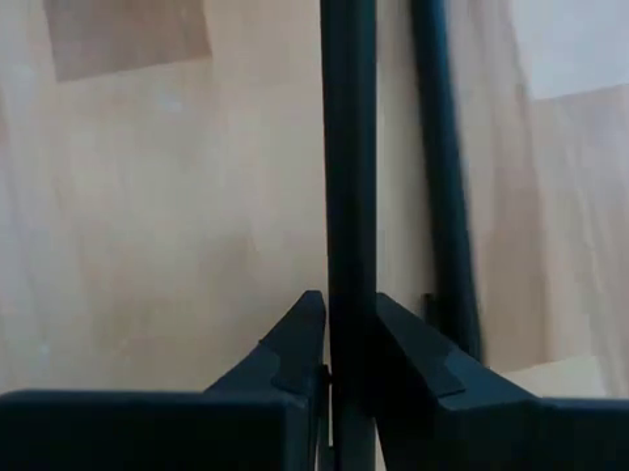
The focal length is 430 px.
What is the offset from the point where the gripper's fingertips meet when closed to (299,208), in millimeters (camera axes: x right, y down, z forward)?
(-12, -28, 11)

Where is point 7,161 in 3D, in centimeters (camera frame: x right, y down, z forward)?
(-8.8, -2.1, 11.9)

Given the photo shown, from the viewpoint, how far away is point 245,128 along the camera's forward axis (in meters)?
0.123

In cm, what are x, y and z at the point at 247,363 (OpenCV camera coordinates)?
(-1.1, 2.0, 6.6)

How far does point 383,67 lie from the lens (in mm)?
126

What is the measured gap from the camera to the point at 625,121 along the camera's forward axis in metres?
0.128

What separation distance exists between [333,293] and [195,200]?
2.15 inches

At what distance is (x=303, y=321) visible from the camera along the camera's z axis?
8.3cm

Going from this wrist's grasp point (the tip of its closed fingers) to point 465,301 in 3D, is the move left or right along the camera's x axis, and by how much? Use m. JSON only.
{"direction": "right", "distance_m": 0.033}

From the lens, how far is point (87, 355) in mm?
114

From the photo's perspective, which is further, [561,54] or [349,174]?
[561,54]

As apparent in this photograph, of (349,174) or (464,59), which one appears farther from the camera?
(464,59)

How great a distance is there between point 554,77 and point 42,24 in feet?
0.504

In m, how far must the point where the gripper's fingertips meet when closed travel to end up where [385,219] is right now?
0.030

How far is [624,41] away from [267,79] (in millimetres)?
109

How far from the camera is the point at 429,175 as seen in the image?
12.2cm

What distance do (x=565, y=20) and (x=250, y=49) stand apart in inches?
3.78

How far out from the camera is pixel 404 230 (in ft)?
0.399

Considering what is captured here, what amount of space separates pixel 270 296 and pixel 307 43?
75 millimetres

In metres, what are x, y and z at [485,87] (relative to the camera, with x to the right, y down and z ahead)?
(0.051, -0.044, 0.127)

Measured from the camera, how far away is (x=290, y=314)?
0.087 m

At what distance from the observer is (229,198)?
120mm

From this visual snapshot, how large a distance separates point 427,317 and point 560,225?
0.047 m
